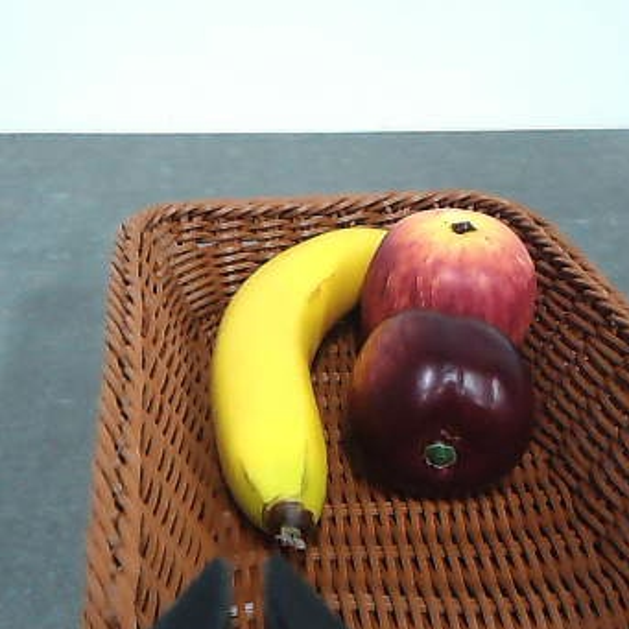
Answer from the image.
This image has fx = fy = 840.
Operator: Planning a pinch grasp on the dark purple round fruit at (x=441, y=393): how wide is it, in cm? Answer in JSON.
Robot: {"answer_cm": 6.2}
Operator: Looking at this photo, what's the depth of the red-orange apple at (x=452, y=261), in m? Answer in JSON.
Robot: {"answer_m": 0.323}
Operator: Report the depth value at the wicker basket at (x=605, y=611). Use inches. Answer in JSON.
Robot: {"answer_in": 10.2}
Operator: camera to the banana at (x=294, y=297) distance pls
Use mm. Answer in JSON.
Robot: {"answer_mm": 344}
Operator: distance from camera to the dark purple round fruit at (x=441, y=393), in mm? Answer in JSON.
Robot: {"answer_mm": 275}
